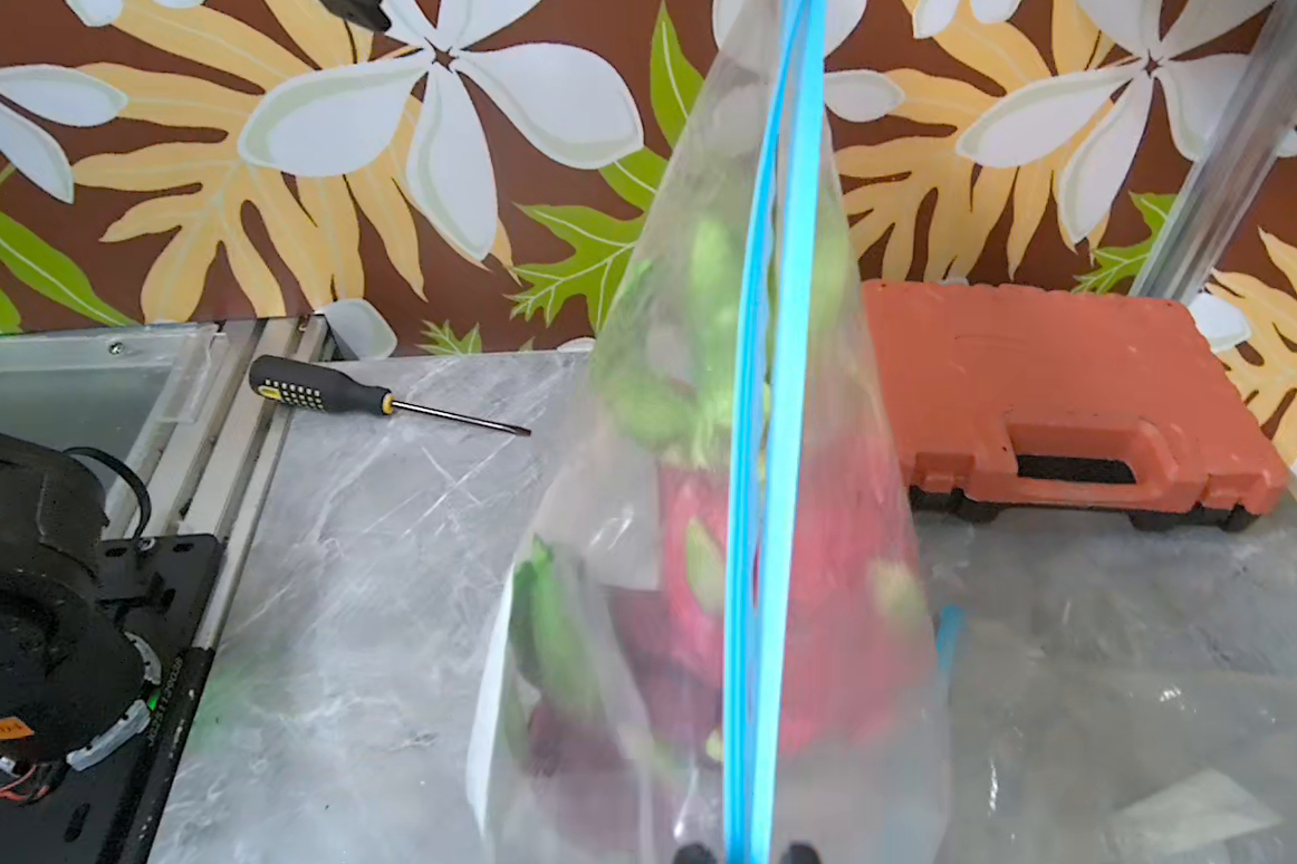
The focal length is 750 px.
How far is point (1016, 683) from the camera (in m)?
0.431
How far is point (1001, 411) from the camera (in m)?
0.497
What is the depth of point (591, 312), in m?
0.632
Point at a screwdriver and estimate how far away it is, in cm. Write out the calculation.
Location: (298, 383)
Opposite edges: (248, 374), (529, 430)
Span in pixels = √((529 − 248)² + (430 − 374)²) = 287 px
Real span ≈ 19.2 cm
Distance = focal length × real span / span in pixels = 750 × 19.2 / 287 = 50.2 cm
